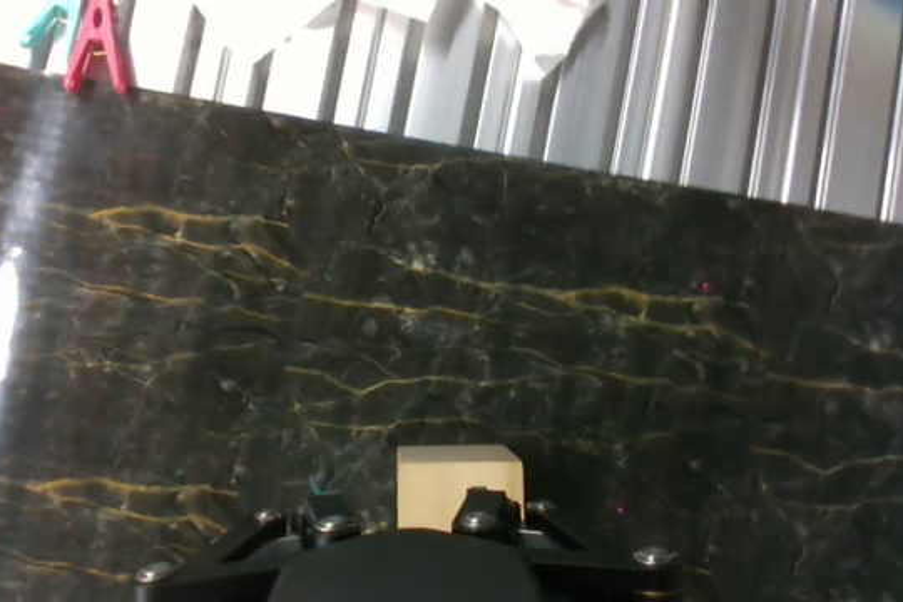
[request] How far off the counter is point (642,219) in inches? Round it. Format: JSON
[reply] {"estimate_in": 0}
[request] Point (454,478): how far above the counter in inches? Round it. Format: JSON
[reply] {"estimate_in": 2}
